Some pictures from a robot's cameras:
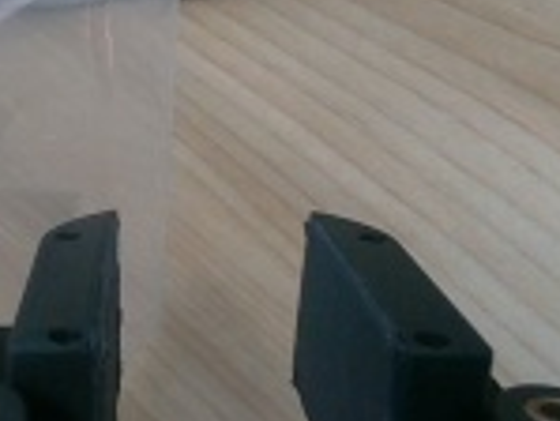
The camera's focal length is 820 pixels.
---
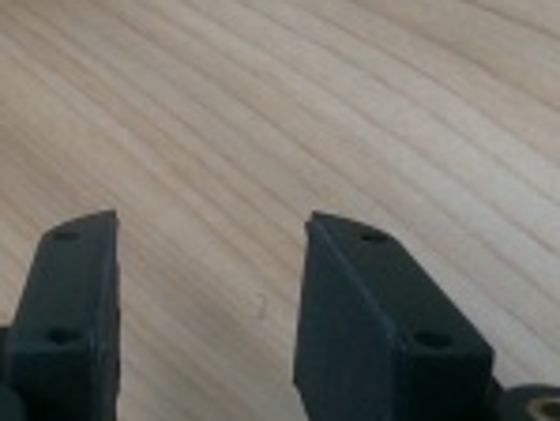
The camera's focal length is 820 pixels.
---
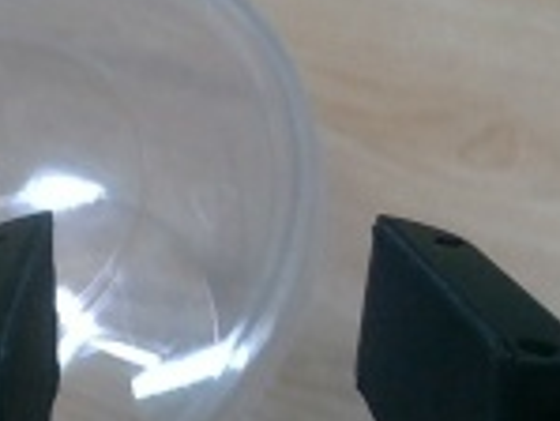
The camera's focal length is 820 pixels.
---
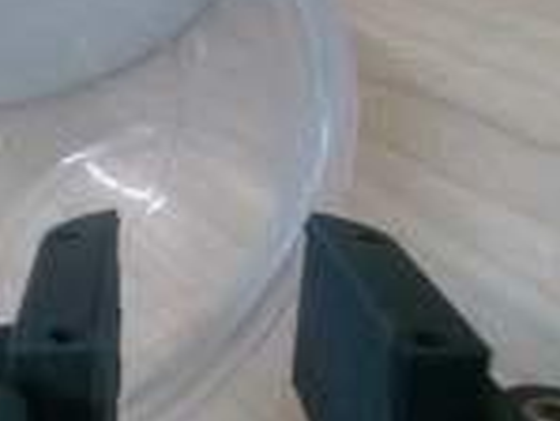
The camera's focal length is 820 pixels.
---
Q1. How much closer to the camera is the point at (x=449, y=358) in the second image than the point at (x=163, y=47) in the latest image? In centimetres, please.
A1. 14 centimeters

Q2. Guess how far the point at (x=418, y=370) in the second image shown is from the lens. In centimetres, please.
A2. 8 centimeters

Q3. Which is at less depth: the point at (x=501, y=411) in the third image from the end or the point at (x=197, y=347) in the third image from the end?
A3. the point at (x=501, y=411) in the third image from the end

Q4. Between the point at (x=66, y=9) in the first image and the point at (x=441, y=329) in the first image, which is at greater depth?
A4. the point at (x=66, y=9) in the first image

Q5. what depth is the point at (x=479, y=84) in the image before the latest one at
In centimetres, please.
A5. 22 centimeters

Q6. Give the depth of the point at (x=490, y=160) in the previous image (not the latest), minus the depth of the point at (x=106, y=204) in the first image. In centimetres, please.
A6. 3 centimeters

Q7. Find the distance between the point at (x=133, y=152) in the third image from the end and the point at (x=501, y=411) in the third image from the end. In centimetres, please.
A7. 11 centimeters

